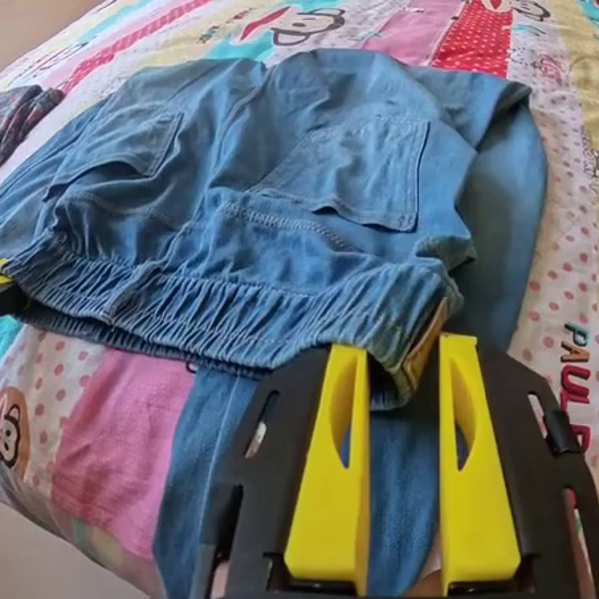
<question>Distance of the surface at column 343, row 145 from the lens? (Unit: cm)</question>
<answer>Roughly 32.3 centimetres</answer>
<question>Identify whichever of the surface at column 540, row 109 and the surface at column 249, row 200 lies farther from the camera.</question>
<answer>The surface at column 540, row 109</answer>
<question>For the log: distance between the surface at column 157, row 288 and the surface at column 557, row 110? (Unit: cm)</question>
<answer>Roughly 46.4 centimetres</answer>
